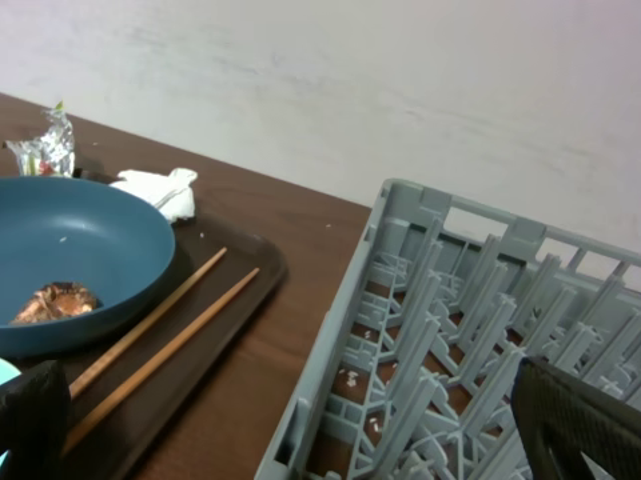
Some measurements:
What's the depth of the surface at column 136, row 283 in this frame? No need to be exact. approx. 35 centimetres
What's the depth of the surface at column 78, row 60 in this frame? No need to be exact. approx. 62 centimetres
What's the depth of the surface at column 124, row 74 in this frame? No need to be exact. approx. 62 centimetres
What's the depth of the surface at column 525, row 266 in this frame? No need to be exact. approx. 45 centimetres
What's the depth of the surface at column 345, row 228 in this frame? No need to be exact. approx. 55 centimetres
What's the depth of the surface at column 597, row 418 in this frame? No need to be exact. approx. 7 centimetres
